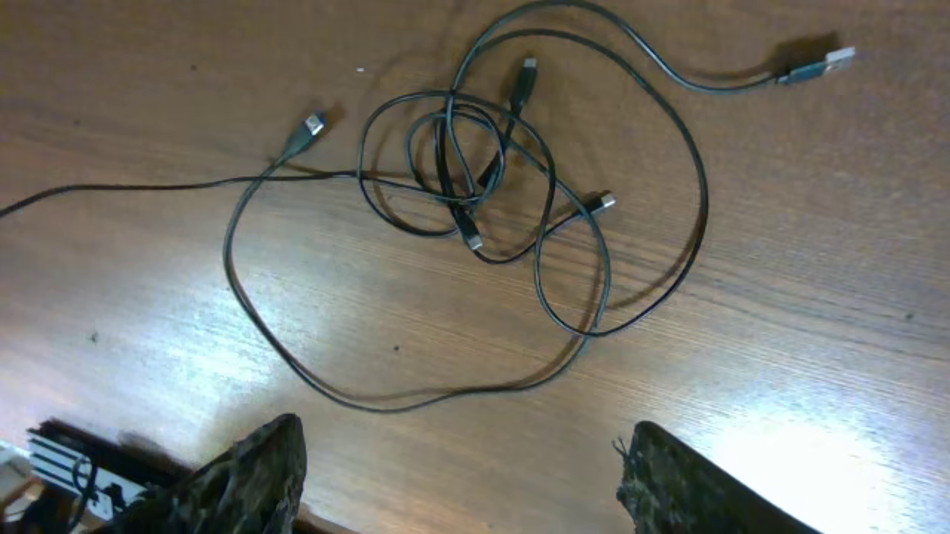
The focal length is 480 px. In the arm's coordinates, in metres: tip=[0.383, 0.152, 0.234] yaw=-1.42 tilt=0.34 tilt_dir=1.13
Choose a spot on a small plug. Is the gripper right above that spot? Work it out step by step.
Small plug: pixel (839, 58)
Going straight down, the gripper lands at: (577, 234)
Offset right in the picture ≈ 0.132 m
Offset up in the picture ≈ 0.103 m
Picture right, in the arm's axes = (cos(yaw), sin(yaw)) = (cos(-1.42), sin(-1.42)) = (0.150, -0.989)
Picture up, in the arm's axes = (-sin(yaw), cos(yaw)) = (0.989, 0.150)
Move = offset right × picture right + offset up × picture up = 0.132 × (0.150, -0.989) + 0.103 × (0.989, 0.150) = (0.122, -0.115) m
New position = tip + move = (0.383, 0.152) + (0.122, -0.115) = (0.505, 0.037) m
Length of the move = √(0.122² + (-0.115)²) = 0.168 m
Lined up (within 0.02 m)? 0.168 ≥ 0.02, so no
